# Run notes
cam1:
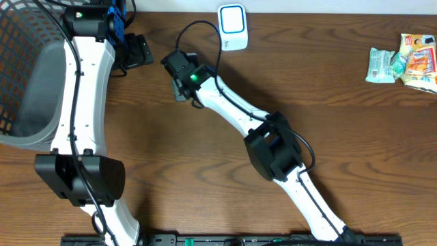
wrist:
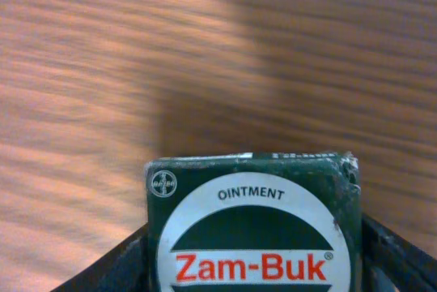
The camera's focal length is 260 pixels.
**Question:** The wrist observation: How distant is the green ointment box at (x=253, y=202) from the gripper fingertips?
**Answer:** The green ointment box at (x=253, y=202) sits 3.0 cm from the gripper's fingertips.

